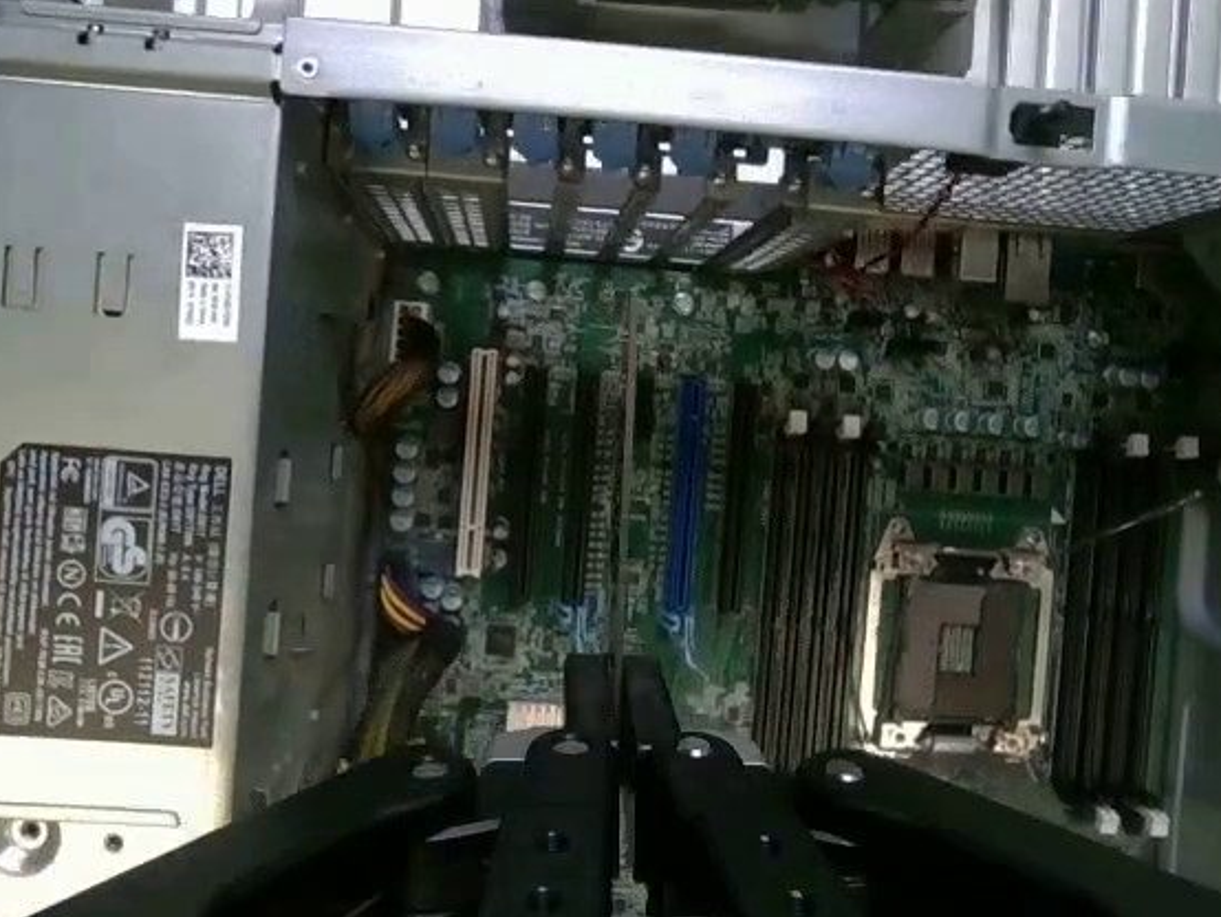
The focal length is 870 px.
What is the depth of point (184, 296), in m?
0.190
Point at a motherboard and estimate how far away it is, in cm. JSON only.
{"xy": [785, 483], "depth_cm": 34.1}
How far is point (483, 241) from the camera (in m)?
0.317
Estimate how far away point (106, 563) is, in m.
0.189
